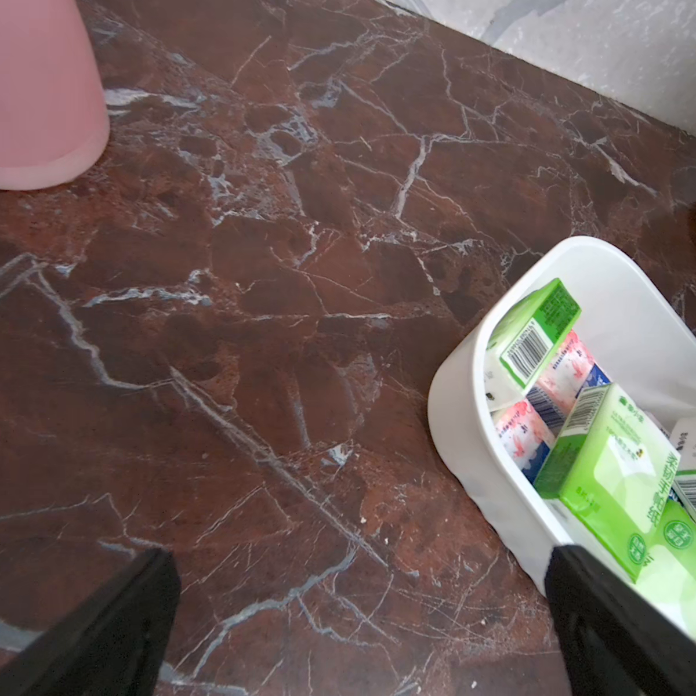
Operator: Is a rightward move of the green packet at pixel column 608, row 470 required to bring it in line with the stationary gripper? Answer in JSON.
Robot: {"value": false}
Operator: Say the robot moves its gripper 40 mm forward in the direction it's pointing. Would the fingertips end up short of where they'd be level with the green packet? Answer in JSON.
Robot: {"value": true}
